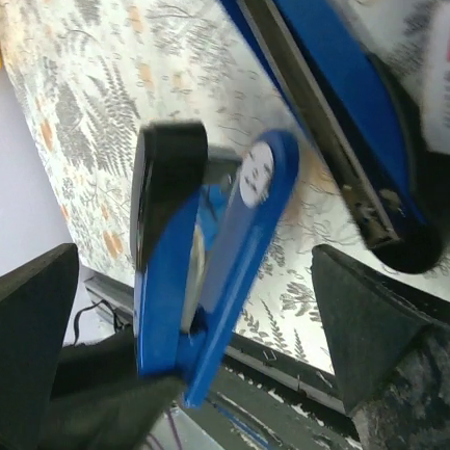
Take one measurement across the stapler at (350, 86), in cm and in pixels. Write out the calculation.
Physical size ≈ 3.1 cm
Edge pixels: (296, 119), (386, 65)
Size in pixels = sqrt((386 - 296)^2 + (119 - 65)^2) = 105 px
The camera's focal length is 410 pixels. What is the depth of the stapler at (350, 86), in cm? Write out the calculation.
Distance = focal length * physical size / size in pixels = 410 * 3.1 / 105 = 12.1 cm
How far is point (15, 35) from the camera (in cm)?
56.2
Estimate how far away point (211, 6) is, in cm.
19.3
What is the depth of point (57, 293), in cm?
12.7
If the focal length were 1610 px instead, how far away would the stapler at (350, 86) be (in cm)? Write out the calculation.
Distance = focal length * physical size / size in pixels = 1610 * 3.1 / 105 = 47.5 cm
